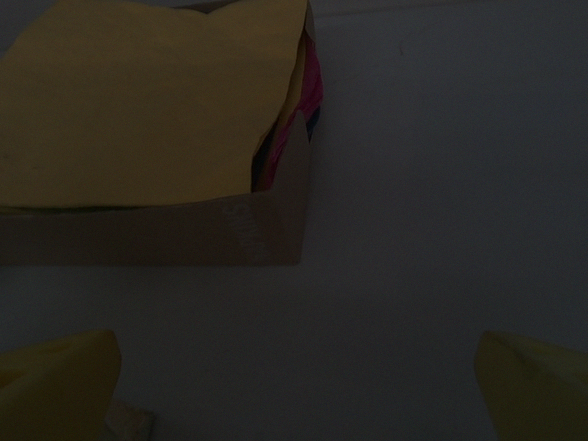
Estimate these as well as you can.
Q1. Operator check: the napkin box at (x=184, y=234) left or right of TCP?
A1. left

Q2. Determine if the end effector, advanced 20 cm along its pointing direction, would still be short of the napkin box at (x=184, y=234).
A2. no

